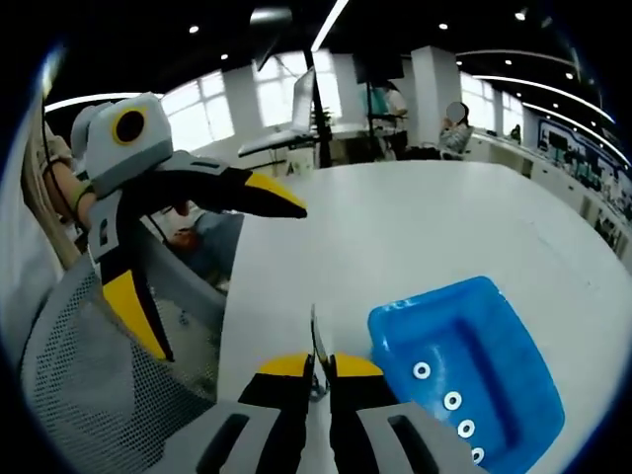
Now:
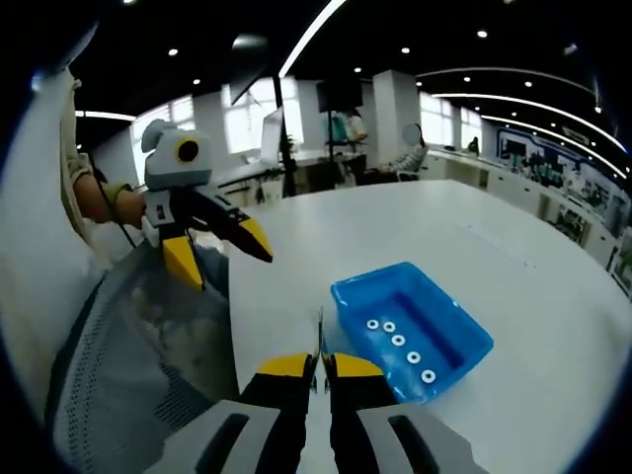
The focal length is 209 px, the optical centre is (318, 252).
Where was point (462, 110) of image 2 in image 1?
[504, 94]
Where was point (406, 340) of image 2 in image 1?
[462, 401]
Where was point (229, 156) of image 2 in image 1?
[263, 129]
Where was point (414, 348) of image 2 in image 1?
[469, 414]
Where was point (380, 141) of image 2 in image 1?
[421, 119]
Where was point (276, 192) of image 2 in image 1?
[307, 161]
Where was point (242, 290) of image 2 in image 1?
[242, 291]
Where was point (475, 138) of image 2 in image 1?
[517, 126]
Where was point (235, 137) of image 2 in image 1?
[269, 110]
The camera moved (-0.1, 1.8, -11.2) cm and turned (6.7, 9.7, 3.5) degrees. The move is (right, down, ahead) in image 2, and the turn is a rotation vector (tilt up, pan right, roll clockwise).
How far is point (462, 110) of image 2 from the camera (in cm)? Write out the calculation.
Same point in image 1: (504, 94)
Lens distortion: too large to triangulate
Estimated depth ≈ 358.8 cm
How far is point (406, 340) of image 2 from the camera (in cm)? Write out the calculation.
Same point in image 1: (462, 401)
Lens distortion: too large to triangulate
Estimated depth ≈ 22.2 cm
